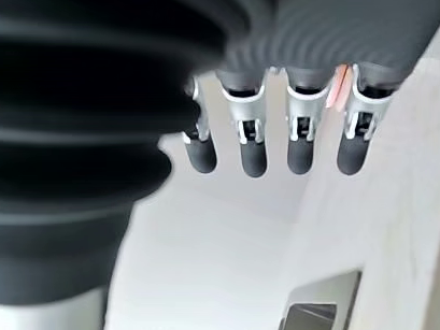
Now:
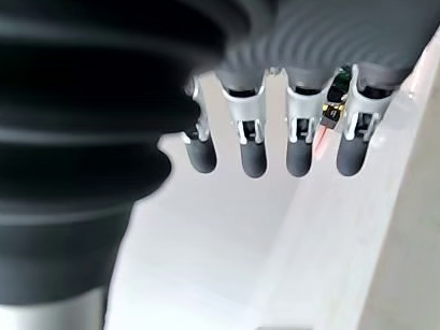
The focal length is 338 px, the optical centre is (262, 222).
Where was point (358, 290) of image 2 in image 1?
[435, 190]
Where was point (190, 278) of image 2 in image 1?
[218, 250]
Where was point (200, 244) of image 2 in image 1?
[224, 214]
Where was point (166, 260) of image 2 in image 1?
[191, 233]
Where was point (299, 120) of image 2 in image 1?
on the gripper
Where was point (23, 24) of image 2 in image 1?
on the gripper
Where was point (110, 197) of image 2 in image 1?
on the gripper
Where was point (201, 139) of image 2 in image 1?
on the gripper
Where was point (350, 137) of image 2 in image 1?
on the gripper
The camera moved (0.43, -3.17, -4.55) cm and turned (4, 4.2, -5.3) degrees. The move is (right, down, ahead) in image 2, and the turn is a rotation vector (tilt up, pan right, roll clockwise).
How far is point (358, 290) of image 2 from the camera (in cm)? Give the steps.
Match in image 1: (435, 190)
Lens distortion: small
With the camera's turn undone = (435, 190) rotated by (-4, -4.2, 5.3) degrees = (405, 229)
Shift in y = 229 - 290 = -61 px
Pixels from centre = 229 - 222 = 7 px
Depth = (focal length * move down - pixels from centre * move ahead) / shift = (338 * (-3.17) - 7 * (-4.55)) / (-61) = (-1071.46 - (-31.85)) / (-61) = -1039.61 / (-61) = 17.0 cm
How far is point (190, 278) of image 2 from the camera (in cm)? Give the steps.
Match in image 1: (218, 250)
Lens distortion: small
With the camera's turn undone = (218, 250) rotated by (-4, -4.2, 5.3) degrees = (189, 269)
Shift in y = 269 - 278 = -9 px, too small to triangulate
Depth ≈ 86.8 cm
